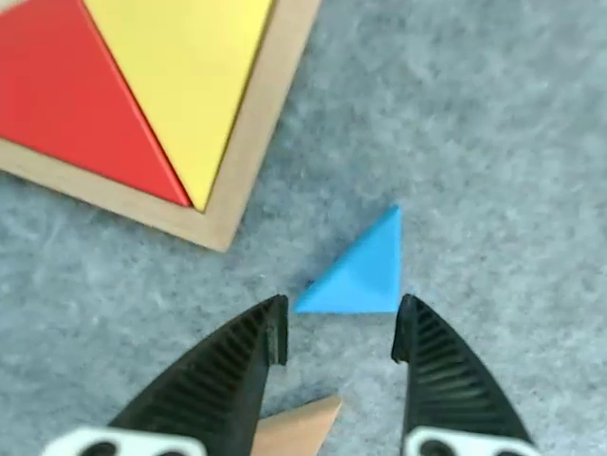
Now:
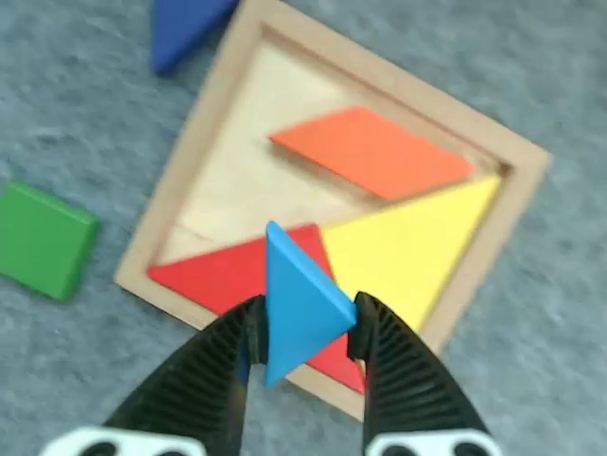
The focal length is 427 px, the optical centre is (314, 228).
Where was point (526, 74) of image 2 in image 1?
out of view
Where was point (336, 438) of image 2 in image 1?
[181, 275]
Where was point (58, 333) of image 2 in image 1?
out of view
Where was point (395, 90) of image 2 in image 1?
out of view
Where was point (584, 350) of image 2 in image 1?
[471, 116]
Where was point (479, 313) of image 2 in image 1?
[329, 85]
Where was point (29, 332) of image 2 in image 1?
out of view
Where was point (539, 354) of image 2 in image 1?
[412, 131]
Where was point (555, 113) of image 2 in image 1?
out of view
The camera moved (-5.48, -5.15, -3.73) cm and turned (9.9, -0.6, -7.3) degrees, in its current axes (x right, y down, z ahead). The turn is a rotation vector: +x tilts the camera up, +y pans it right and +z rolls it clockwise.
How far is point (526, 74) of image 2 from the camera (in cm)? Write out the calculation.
Same point in image 1: out of view, so can't triangulate
Depth ≈ 15.7 cm
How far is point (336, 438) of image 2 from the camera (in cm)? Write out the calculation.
Same point in image 1: (181, 275)
Lens distortion: small
Without the rotation = (181, 275) rotated by (-9.9, 0.6, 7.3) degrees = (172, 334)
Shift in x = 172 - 336 = -164 px
Pixels from centre = 172 - 314 = -142 px
Depth = (focal length * move right - pixels from centre * move ahead) / shift = (427 * (-5.48) - (-142) * (-3.73)) / (-164) = (-2339.96 - 529.66) / (-164) = -2869.62 / (-164) = 17.5 cm
